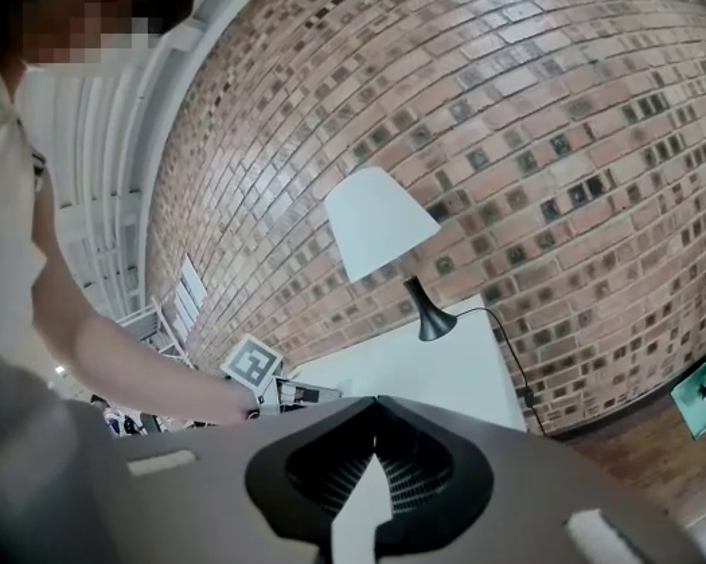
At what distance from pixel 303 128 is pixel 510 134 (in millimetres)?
556

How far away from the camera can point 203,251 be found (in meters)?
0.994

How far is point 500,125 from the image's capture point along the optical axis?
0.322 metres

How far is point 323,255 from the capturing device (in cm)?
64.1

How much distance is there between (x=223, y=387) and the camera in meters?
0.245

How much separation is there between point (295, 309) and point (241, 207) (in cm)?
46.4

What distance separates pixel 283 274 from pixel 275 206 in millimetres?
247

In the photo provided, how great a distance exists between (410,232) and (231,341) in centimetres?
128.0

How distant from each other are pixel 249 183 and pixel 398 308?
0.703 m

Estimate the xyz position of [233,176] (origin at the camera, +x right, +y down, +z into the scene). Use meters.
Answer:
(-0.489, -0.430, 0.730)

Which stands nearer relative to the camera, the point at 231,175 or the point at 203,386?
the point at 203,386

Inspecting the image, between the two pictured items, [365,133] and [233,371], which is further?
[365,133]

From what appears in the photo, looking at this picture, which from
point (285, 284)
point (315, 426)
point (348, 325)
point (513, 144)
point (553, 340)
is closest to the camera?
point (315, 426)

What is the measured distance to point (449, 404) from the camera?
0.700ft

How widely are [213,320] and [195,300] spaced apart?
0.717 ft

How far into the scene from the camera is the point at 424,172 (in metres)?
0.437

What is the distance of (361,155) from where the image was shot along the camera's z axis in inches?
19.35

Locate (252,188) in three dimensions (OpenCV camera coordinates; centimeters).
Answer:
(-37.9, -35.0, 69.8)

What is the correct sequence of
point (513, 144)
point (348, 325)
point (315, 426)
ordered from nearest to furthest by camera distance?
point (315, 426), point (513, 144), point (348, 325)

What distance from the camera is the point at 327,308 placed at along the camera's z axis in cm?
70.0

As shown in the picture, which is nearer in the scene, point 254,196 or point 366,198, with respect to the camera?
point 366,198

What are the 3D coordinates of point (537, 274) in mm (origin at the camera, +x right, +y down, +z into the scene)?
(440, -26, 373)

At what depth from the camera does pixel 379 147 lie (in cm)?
46.4
